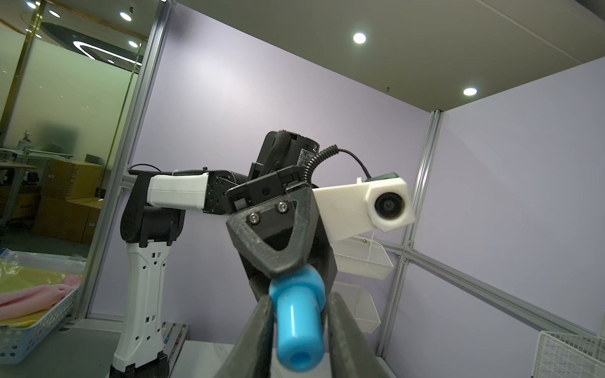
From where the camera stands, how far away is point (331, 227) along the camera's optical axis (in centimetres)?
18.7

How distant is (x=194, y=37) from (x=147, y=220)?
0.564 metres

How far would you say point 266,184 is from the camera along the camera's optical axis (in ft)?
0.562

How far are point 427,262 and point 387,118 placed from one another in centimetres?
51.4

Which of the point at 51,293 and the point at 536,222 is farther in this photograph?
the point at 51,293

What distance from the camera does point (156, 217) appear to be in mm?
407

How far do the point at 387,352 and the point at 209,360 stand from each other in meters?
0.662

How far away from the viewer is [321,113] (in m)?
0.765

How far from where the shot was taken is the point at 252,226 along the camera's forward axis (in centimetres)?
14.5

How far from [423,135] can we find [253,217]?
922mm

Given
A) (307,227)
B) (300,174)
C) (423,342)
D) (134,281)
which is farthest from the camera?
(423,342)

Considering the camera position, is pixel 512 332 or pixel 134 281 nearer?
pixel 134 281

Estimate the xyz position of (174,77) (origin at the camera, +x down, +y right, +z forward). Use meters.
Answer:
(-0.308, -0.387, 0.657)

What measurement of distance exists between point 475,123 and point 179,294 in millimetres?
1106

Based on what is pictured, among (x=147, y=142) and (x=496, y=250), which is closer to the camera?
(x=496, y=250)

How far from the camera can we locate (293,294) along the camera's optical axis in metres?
0.085

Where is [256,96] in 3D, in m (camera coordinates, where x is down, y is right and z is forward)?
(-0.275, -0.145, 0.713)

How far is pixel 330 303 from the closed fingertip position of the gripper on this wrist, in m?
0.017

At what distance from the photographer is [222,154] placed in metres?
0.697

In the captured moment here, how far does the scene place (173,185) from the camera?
1.200 feet

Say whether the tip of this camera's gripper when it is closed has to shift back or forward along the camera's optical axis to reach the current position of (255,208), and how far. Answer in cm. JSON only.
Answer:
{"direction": "forward", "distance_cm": 5.4}

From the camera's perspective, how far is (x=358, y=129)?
800mm

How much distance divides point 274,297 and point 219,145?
26.55 inches

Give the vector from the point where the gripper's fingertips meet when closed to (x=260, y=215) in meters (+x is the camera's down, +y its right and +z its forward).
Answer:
(-0.031, -0.027, 0.050)

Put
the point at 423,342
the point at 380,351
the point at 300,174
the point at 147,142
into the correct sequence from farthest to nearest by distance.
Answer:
the point at 380,351 > the point at 423,342 > the point at 147,142 > the point at 300,174

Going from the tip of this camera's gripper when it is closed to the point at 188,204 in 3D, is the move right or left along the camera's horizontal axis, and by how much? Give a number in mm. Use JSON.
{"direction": "left", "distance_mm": 176}

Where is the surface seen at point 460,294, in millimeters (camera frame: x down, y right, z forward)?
(304, 480, 627)
